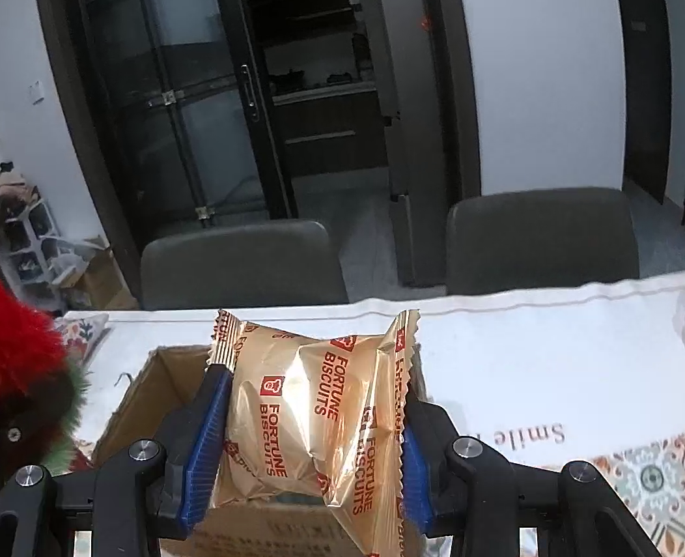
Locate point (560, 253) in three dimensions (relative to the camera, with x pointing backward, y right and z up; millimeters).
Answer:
(-589, 360, 39)

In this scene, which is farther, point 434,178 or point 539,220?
point 434,178

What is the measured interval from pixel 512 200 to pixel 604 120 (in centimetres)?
92.4

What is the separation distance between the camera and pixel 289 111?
3.02 metres

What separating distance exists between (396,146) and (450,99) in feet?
1.14

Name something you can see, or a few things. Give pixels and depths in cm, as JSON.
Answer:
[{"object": "cardboard box", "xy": [165, 386], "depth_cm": 34.0}]

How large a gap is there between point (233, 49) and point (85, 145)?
0.75 meters

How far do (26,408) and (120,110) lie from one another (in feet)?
5.49

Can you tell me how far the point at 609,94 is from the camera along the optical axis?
3.452ft

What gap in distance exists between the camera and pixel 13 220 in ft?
4.24

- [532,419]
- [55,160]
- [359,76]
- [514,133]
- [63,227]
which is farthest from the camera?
[359,76]

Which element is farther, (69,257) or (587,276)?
(69,257)

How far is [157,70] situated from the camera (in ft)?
4.17

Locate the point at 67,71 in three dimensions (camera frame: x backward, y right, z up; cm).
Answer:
(-117.0, -108.3, 83.3)

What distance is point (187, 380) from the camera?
0.35 metres

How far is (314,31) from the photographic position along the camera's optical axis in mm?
2905

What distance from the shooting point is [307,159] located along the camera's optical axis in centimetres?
322.1

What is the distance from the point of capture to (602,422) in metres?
0.35
